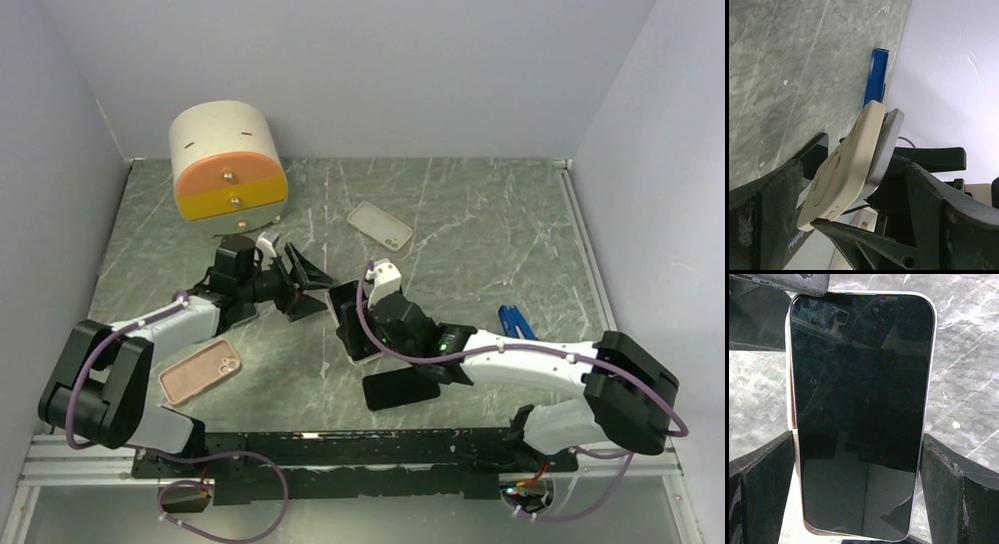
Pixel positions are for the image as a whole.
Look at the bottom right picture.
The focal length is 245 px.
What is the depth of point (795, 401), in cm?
12.7
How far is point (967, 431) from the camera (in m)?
0.22
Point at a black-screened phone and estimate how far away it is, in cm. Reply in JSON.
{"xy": [862, 409], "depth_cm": 12.4}
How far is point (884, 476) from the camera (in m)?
0.14
